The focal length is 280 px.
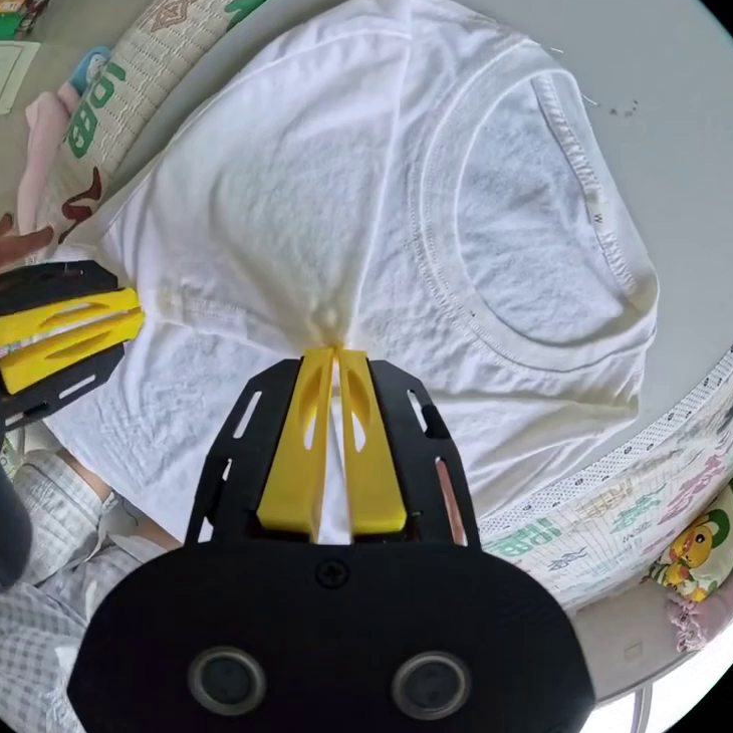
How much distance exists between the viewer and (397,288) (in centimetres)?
16.5

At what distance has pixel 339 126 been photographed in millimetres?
119

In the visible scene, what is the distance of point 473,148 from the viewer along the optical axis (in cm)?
12.1

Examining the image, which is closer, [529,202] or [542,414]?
[529,202]

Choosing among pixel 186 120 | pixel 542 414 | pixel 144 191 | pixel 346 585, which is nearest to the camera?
pixel 346 585

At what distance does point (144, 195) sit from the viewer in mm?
136

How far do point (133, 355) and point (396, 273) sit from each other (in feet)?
0.799

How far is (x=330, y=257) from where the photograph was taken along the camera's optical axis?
158mm

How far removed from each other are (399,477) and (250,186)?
0.170m

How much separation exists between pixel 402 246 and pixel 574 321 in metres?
0.130

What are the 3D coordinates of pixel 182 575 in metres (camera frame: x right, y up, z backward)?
(-0.035, -0.042, -0.039)

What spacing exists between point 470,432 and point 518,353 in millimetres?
72

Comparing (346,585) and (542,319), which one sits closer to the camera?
(346,585)

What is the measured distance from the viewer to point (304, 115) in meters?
0.115

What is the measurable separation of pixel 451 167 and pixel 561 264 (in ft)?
0.296

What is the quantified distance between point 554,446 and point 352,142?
0.864 feet

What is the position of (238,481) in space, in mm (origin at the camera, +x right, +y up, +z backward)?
(-32, -30, -64)

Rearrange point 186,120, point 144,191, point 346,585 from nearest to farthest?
point 346,585
point 186,120
point 144,191

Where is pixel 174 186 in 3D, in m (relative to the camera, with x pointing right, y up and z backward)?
(-0.125, 0.120, -0.135)

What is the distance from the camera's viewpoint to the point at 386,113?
11.4 centimetres

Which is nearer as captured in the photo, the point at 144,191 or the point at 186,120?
the point at 186,120

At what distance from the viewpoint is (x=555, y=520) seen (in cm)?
30.8

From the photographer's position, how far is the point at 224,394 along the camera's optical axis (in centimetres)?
21.7
